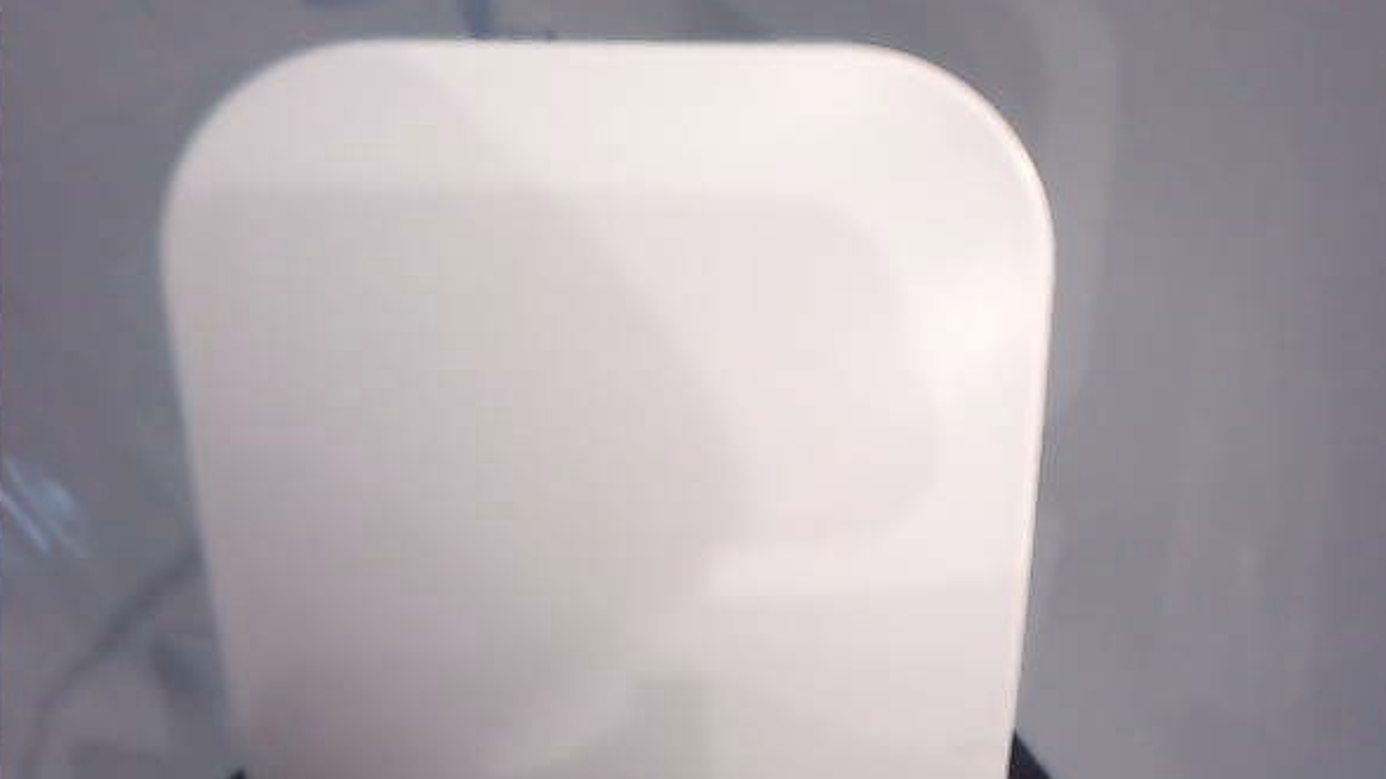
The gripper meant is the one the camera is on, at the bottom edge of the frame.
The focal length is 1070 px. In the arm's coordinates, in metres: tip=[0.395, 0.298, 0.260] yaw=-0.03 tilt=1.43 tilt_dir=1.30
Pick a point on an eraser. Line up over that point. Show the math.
Eraser: pixel (610, 469)
Going straight down, the gripper lands at: (652, 763)
Gap right in the picture ≈ -0.025 m
Gap up in the picture ≈ 0.011 m
Picture right, in the arm's axes = (cos(yaw), sin(yaw)) = (cos(-0.03), sin(-0.03)) = (1.000, -0.030)
Picture up, in the arm's axes = (-sin(yaw), cos(yaw)) = (0.030, 1.000)
Move = gap right × picture right + gap up × picture up = -0.025 × (1.000, -0.030) + 0.011 × (0.030, 1.000) = (-0.025, 0.012) m
New position = tip + move = (0.395, 0.298) + (-0.025, 0.012) = (0.370, 0.310) m
Distance to move = √((-0.025)² + 0.012²) = 0.028 m
Lined up before the move (within 0.02 m)? 0.028 ≥ 0.02, so no
